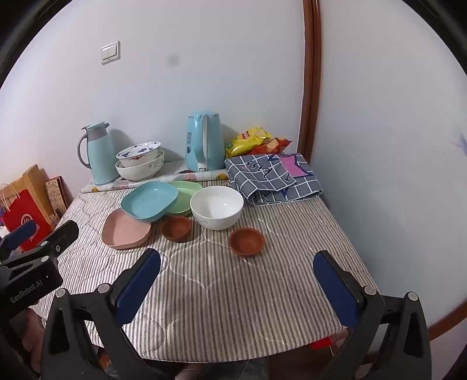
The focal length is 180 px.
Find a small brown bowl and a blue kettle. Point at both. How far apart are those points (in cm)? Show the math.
Small brown bowl: at (247, 242), depth ~ 37.9 cm
Blue kettle: at (205, 140), depth ~ 54.3 cm
Offset in the image plane ~ 30.5 cm
Depth offset = 54.3 - 37.9 = 16.4 cm
Total distance = sqrt(offset in the image plane**2 + depth offset**2) = sqrt(30.5**2 + 16.4**2) = 34.6 cm
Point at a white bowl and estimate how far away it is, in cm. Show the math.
Position in the image: (216, 206)
Opposite edges: (191, 207), (242, 207)
Span in pixels = 242 - 191 = 51 px
True span ~ 11.7 cm
Distance from the camera = focal length * true span / span in pixels = 180 * 11.7 / 51 = 41.3 cm
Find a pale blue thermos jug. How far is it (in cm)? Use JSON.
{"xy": [102, 160], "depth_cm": 53.0}
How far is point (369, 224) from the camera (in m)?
0.429
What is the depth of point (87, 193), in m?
0.523
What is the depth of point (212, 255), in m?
0.357
